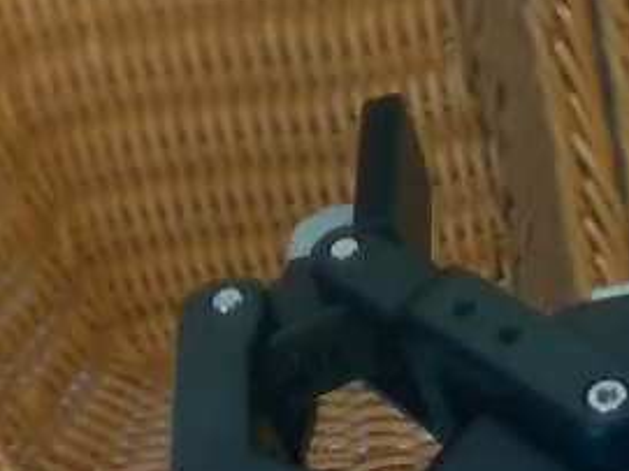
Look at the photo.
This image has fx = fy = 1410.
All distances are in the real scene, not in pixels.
The Euclidean distance from the spot at <84, 346> to the spot at <63, 73> measures 10 cm.
Of the spot at <456, 45> and the spot at <84, 346>, the more remote from the camera is the spot at <84, 346>.
The spot at <170, 235> sits 44 cm from the camera.
The spot at <84, 219> lies at roughly 44 cm from the camera.
The distance from the spot at <170, 235> to the spot at <456, 45> is 11 cm.
Measured from the camera, the spot at <456, 61> is 39 cm away.
